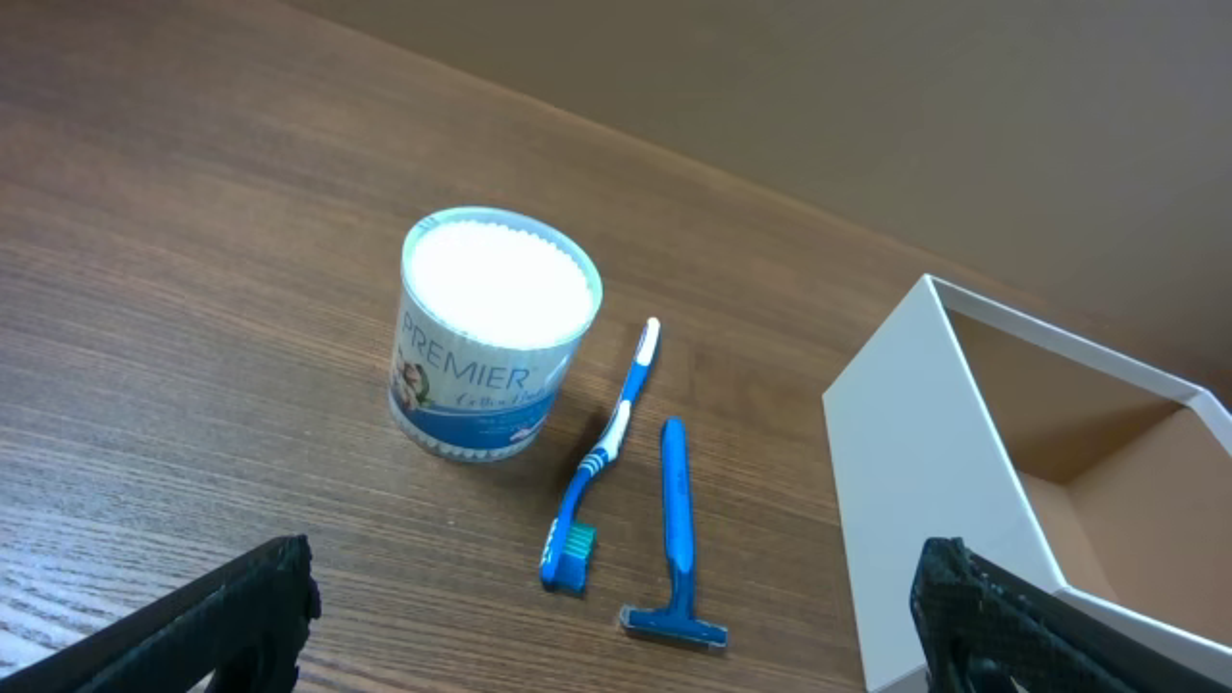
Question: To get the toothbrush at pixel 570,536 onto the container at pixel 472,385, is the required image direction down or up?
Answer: up

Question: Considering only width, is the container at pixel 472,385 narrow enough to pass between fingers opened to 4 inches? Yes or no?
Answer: yes

